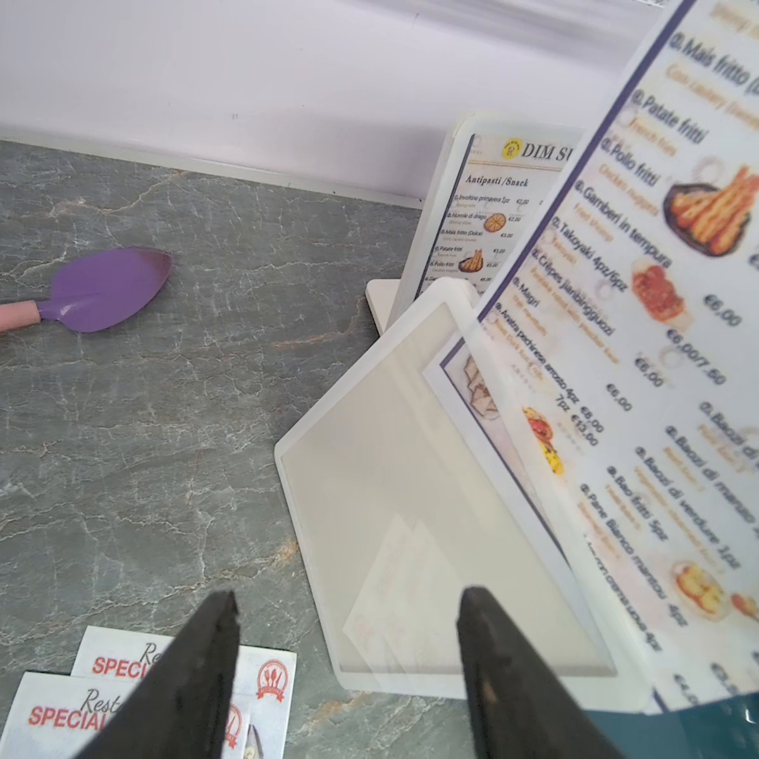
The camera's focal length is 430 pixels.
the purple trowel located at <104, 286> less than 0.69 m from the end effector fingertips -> Yep
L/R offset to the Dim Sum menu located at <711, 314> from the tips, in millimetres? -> 102 mm to the right
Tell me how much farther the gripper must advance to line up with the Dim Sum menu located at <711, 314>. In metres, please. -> 0.049 m
